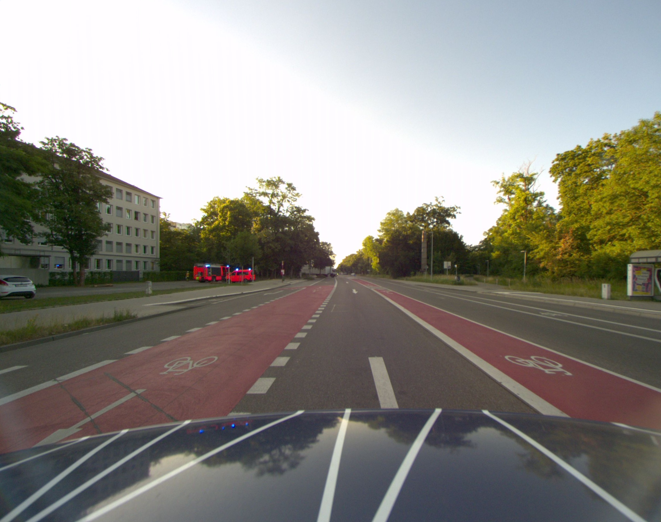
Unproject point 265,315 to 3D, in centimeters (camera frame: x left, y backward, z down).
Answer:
(255, -1070, 220)

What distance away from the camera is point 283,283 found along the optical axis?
35.8 meters

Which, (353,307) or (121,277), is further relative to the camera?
(121,277)

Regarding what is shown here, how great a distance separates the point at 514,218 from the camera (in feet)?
170

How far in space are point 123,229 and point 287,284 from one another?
37.5 meters

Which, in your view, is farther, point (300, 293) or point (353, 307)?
point (300, 293)

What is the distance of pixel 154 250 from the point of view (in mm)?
58984

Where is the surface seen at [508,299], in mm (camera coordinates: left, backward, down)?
(-11988, -16991, 2609)

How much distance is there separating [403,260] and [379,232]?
19.0 m

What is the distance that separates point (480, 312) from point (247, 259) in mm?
26406

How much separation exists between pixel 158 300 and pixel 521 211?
170ft

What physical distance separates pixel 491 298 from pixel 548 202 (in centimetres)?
4705

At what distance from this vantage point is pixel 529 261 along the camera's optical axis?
33.6 metres

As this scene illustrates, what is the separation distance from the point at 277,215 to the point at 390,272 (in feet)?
122

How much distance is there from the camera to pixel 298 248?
185 ft

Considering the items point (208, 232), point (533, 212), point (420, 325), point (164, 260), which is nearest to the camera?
point (420, 325)

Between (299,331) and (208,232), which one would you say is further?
(208,232)

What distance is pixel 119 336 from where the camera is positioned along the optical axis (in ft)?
26.2

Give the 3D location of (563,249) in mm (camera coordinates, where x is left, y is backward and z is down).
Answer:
(-25289, -27298, -1247)

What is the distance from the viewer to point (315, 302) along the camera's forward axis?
590 inches

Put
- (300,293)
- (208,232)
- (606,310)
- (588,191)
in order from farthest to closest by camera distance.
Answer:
(208,232) → (588,191) → (300,293) → (606,310)

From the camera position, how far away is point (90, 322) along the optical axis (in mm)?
8754

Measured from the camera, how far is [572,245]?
32302 millimetres
